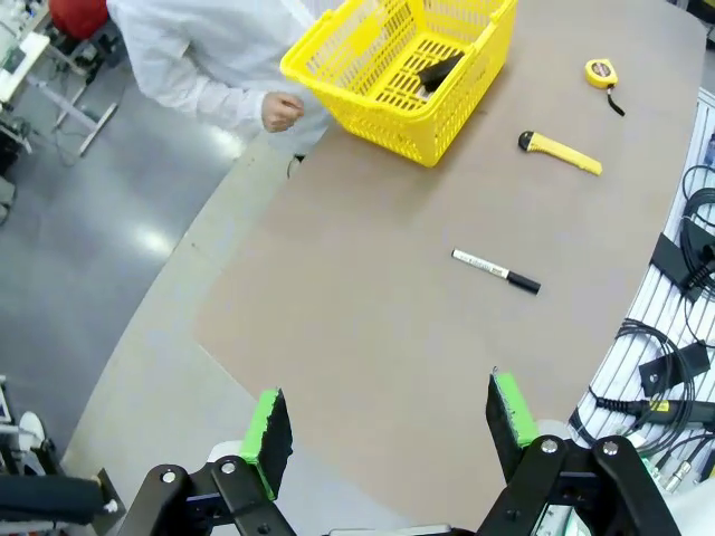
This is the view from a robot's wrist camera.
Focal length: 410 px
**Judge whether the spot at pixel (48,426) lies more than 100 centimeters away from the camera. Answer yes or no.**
yes

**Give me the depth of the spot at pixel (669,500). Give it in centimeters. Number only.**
39.9

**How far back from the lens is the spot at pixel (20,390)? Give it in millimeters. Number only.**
2150

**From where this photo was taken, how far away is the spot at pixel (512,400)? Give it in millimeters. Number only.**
117

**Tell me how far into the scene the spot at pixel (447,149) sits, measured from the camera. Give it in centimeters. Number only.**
63.7

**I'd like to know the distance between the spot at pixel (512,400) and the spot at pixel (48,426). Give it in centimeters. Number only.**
292.0

